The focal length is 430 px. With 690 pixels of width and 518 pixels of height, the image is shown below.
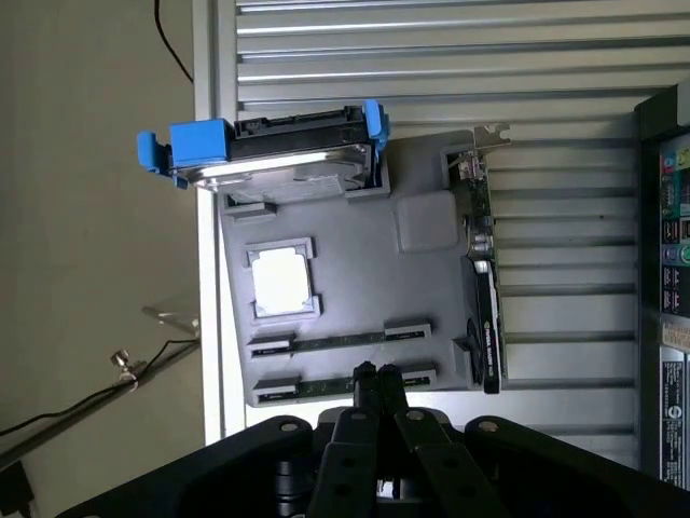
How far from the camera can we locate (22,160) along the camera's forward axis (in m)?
1.282

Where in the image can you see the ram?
[318, 386]

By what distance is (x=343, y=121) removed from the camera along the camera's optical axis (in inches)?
7.70

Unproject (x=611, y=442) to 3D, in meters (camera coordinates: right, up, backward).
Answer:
(0.222, -0.148, -0.348)

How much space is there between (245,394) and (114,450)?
3.833 feet

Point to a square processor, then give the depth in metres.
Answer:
[284, 278], 0.334 metres

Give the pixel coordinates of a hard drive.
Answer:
(281,161)

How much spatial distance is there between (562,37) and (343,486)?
38.6 cm

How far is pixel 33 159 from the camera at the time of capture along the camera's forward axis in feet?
4.197

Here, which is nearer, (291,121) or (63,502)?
(291,121)

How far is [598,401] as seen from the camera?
1.143 feet

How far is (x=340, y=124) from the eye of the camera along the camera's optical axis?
0.195m

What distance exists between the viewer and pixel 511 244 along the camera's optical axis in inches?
13.80

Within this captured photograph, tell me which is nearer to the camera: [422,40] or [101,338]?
[422,40]

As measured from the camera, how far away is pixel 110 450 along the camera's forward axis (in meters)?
1.255

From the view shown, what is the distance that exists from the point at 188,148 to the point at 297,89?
18.5 cm

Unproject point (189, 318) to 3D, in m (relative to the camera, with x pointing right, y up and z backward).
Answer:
(-0.455, -0.161, -1.243)

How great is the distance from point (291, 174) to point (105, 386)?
1327mm

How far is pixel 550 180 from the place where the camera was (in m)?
0.344

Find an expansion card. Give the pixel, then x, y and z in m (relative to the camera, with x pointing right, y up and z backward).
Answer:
(483, 302), at (0.089, -0.025, -0.270)

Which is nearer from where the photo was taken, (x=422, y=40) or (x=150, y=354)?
(x=422, y=40)
